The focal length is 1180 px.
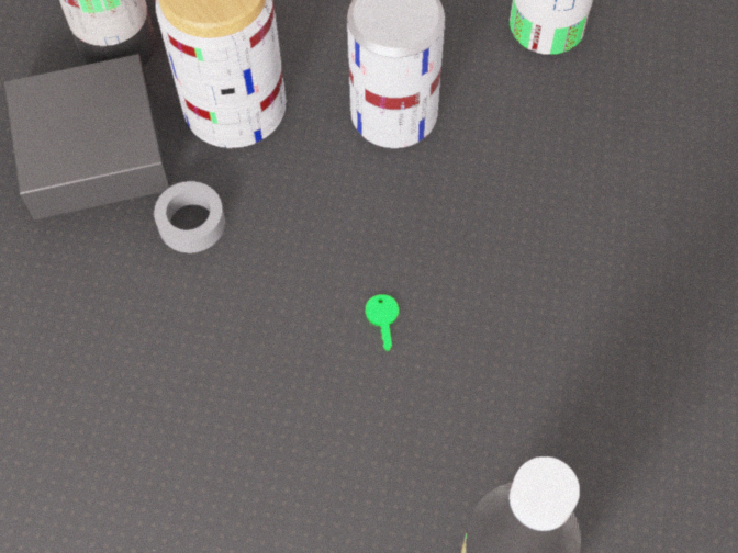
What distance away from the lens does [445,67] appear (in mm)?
930

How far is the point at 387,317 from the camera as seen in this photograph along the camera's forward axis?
0.833 m

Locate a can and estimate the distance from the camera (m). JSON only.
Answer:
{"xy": [394, 68], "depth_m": 0.802}

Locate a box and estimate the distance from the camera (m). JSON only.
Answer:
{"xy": [85, 137], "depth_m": 0.858}

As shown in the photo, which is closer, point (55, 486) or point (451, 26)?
point (55, 486)

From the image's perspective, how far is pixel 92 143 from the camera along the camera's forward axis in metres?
0.856

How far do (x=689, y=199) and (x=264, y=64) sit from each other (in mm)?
327

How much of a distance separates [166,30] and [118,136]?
0.104 metres

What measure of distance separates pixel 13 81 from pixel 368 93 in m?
0.266

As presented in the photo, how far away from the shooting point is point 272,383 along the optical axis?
81.6 centimetres

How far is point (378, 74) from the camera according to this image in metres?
0.812

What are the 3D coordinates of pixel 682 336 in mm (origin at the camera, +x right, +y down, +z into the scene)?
(220, 42, 828)

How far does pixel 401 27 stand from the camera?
0.796 metres

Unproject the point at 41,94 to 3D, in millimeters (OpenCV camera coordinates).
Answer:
(-241, -134, 874)

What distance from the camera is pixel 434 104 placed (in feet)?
2.856

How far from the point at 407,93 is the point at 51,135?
0.853 ft

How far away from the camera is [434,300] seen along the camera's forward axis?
0.842 m

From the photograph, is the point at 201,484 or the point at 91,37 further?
the point at 91,37

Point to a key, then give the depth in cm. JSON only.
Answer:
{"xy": [382, 315], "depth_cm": 83.4}

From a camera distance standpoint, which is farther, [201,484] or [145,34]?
[145,34]
